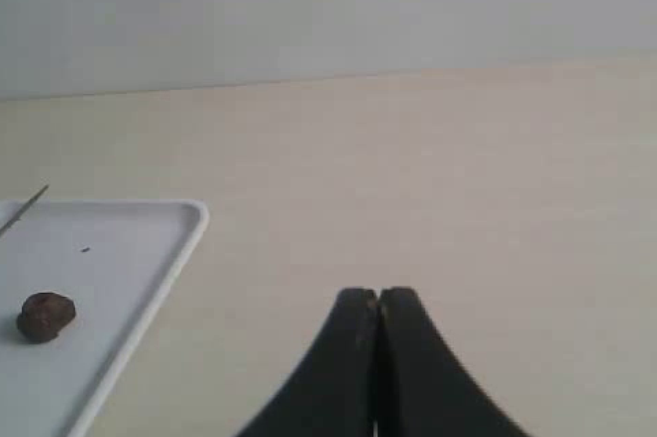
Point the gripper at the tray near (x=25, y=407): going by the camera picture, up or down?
Should be down.
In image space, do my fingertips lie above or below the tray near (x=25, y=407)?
In the image, the fingertips are above the tray near (x=25, y=407).
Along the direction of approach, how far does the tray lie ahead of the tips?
Around 18.8 centimetres to go.
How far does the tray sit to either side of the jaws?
18.2 centimetres to the left, approximately.
